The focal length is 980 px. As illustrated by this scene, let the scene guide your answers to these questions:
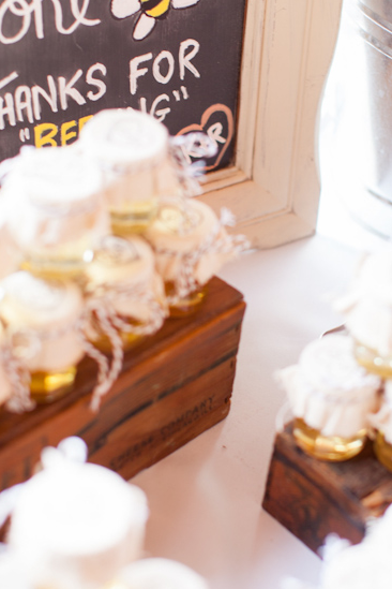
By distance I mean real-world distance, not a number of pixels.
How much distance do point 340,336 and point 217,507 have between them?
0.19m

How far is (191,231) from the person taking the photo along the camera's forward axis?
75cm

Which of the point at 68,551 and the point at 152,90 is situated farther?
the point at 152,90

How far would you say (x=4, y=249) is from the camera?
0.64 m

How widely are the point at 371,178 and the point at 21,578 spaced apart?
0.72 m

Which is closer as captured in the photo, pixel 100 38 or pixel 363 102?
pixel 100 38

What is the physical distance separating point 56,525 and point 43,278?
0.19 meters

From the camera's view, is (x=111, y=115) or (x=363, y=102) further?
(x=363, y=102)

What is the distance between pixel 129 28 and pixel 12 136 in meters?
0.15

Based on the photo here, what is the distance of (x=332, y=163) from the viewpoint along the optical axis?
124 centimetres

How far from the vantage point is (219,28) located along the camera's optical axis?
3.19 feet

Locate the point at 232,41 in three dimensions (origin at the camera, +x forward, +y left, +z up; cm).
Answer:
(99, -4, 26)

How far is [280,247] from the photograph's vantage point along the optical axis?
1126 millimetres

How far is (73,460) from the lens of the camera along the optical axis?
0.63 meters

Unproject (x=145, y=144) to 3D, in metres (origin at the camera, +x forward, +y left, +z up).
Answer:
(0.69, 0.04, 0.11)

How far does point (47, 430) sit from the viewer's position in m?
0.71

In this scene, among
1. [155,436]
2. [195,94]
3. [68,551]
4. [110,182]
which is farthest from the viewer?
[195,94]

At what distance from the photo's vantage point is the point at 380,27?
103 cm

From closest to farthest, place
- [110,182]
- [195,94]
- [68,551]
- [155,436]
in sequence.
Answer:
[68,551] → [110,182] → [155,436] → [195,94]

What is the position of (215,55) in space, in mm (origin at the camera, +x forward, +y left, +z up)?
(987, -20, 242)

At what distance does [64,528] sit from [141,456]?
29cm

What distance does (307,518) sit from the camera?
780 mm

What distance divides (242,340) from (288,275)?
126 mm
